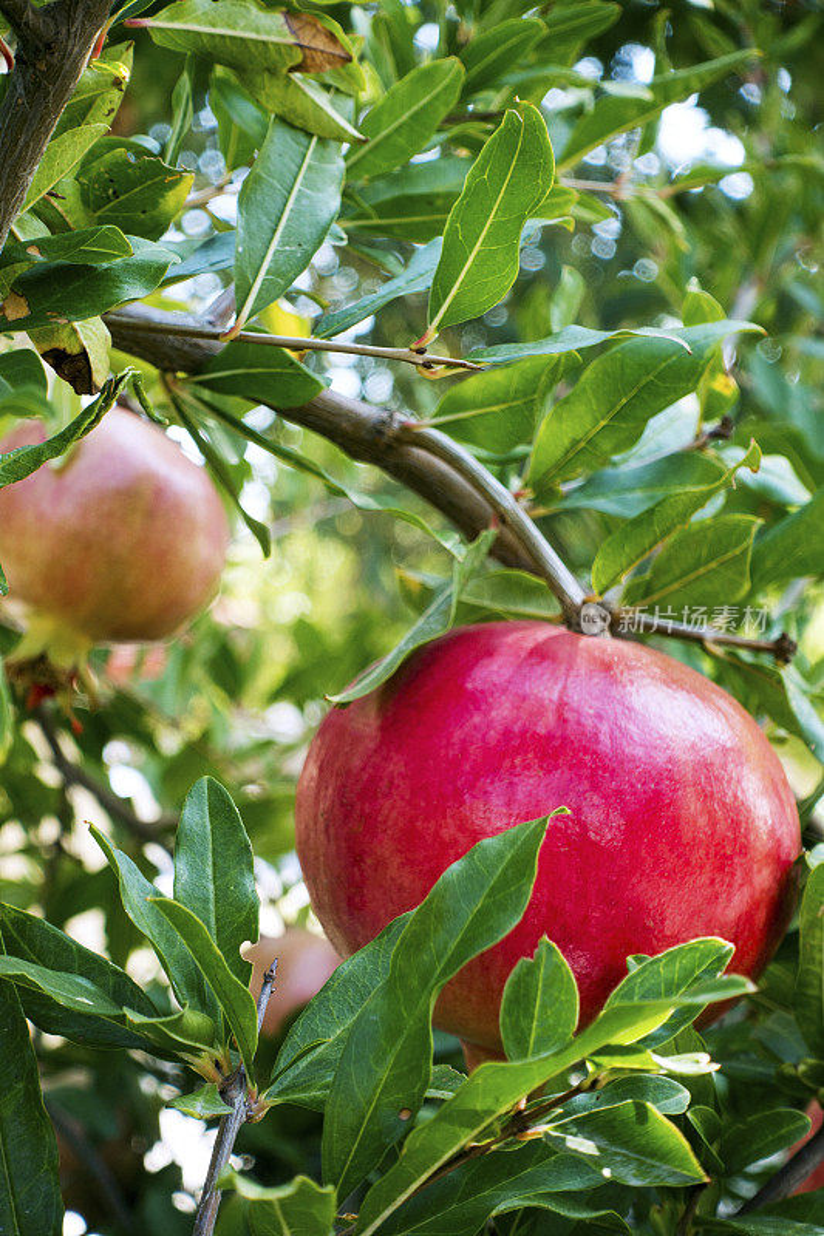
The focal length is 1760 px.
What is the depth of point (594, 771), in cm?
32.8
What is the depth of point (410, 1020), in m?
0.29
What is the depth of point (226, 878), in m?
0.32
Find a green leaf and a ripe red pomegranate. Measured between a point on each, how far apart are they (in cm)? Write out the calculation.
Green leaf: at (412, 997), depth ≈ 28.9 cm
Ripe red pomegranate: at (524, 762), depth ≈ 33.0 cm
Gap across the image ≈ 4.1 cm
Depth gap = 33.0 − 28.9 = 4.1 cm
Total distance = √(gap across the image² + depth gap²) = √(4.1² + 4.1²) = 5.8 cm
